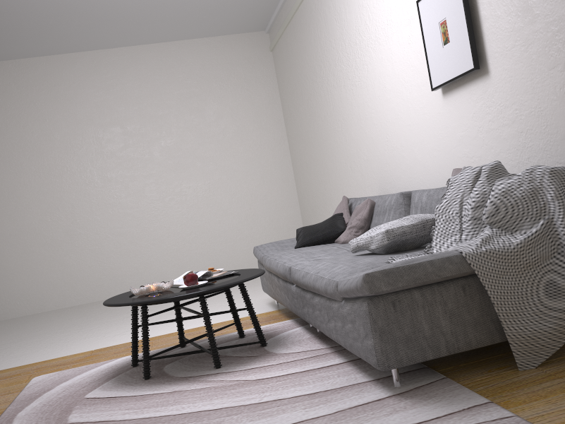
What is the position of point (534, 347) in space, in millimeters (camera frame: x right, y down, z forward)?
(985, 528, 2405)

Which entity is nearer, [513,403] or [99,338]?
[513,403]

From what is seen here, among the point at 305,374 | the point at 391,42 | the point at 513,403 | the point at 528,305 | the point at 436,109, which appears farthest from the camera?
the point at 391,42

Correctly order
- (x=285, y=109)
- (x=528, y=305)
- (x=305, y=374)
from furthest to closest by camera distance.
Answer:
1. (x=285, y=109)
2. (x=305, y=374)
3. (x=528, y=305)

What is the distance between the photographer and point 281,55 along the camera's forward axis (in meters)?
8.18

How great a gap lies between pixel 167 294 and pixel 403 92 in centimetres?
228

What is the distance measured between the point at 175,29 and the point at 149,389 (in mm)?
5776

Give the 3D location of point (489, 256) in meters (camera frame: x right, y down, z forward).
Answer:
(0.81, 0.17, 2.43)

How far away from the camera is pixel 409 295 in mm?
2424

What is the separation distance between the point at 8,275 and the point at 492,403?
722cm

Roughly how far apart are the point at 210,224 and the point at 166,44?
2474mm

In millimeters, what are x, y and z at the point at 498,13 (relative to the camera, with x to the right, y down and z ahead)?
(1113, -1024, 3184)

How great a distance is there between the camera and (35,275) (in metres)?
8.07

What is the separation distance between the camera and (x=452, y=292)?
8.05ft

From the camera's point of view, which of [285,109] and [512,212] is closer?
[512,212]

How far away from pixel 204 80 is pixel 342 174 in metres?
3.02

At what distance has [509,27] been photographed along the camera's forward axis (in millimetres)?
3110

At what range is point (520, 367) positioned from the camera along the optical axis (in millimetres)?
2416

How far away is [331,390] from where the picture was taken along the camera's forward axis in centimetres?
259

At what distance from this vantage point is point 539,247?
2.47 metres

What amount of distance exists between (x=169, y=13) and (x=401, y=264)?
227 inches

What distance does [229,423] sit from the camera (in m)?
2.42

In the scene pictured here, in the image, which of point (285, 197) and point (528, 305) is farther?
point (285, 197)
